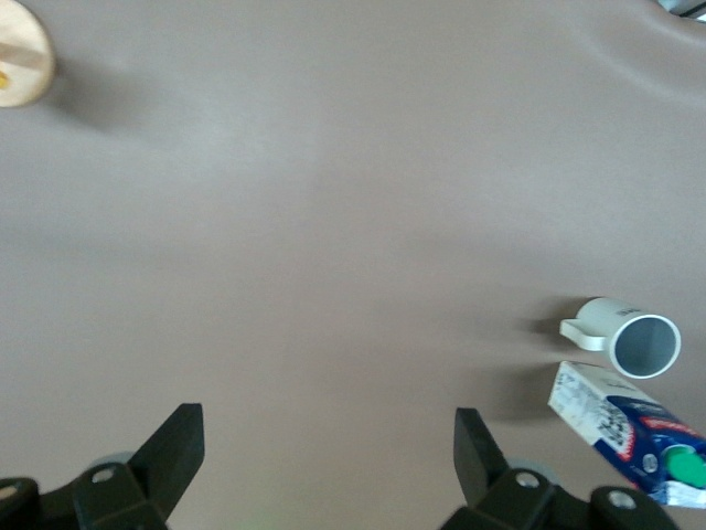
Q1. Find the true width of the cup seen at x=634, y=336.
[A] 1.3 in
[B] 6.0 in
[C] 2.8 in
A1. C

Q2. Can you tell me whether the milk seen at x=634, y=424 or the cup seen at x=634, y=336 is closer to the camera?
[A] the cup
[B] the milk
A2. B

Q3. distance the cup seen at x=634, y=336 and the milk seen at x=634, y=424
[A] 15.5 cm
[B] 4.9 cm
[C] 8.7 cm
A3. A

